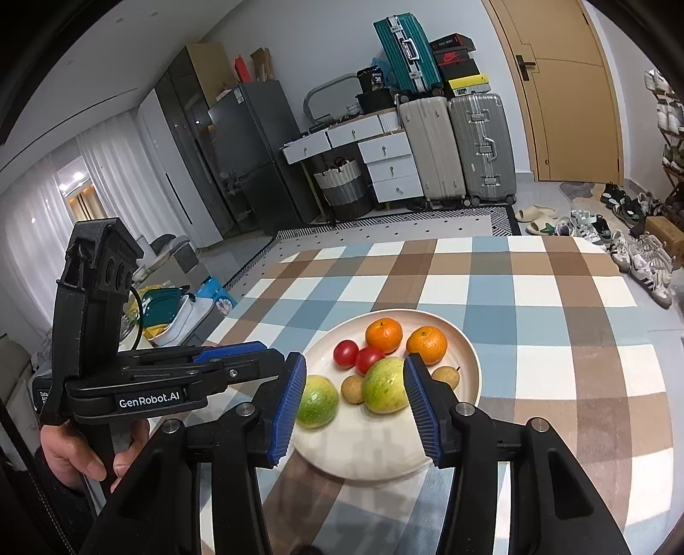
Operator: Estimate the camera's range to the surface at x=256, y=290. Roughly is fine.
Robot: 21 inches
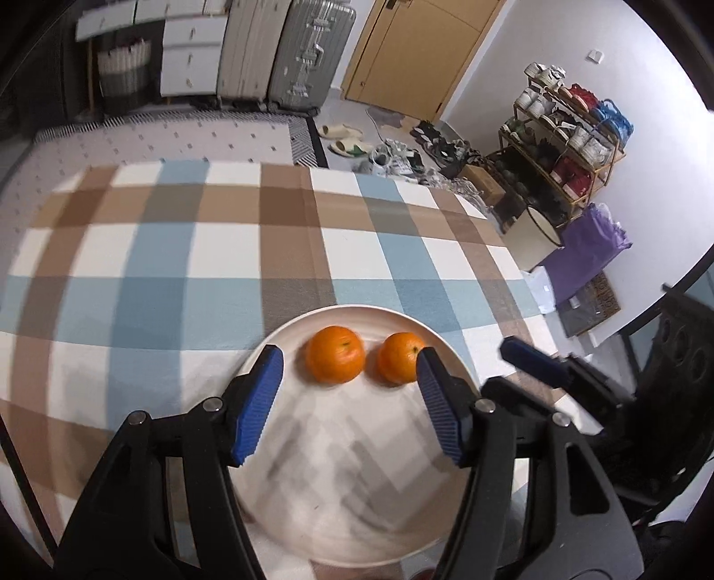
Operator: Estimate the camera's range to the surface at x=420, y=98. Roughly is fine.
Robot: 76 inches
